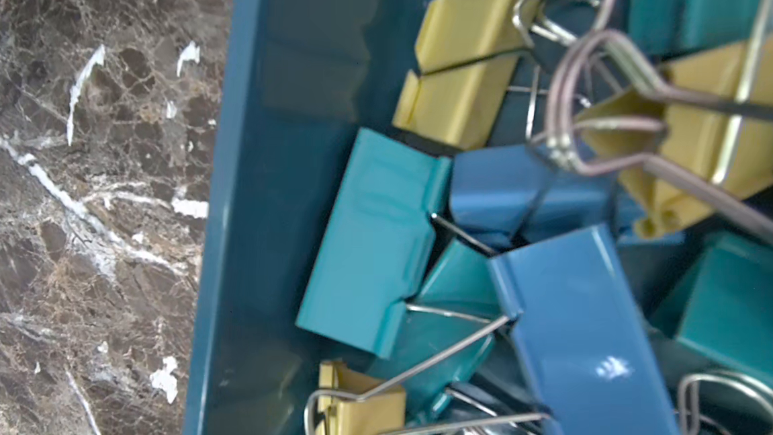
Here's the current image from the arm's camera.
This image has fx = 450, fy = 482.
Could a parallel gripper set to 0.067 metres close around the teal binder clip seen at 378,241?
yes
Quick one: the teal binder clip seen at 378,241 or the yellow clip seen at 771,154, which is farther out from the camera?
The teal binder clip is more distant.
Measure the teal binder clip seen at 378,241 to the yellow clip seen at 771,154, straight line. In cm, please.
The distance is about 7.7 centimetres.
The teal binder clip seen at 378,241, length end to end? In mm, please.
I'd guess 49 millimetres.
